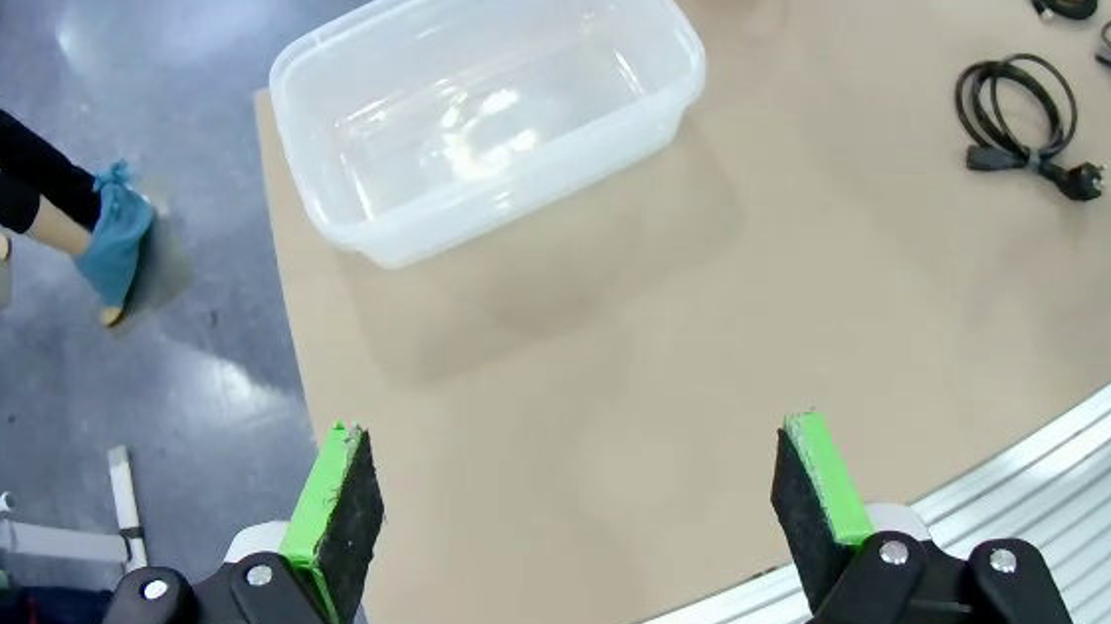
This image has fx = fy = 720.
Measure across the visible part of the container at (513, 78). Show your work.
Physical size ≈ 33.2 cm
Edges: (296, 177), (674, 5)
Size in the image = √((674 − 296)² + (177 − 5)²) = 415 px
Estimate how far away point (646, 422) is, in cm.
55.0
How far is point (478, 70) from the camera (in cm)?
66.8
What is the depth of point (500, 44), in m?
0.67
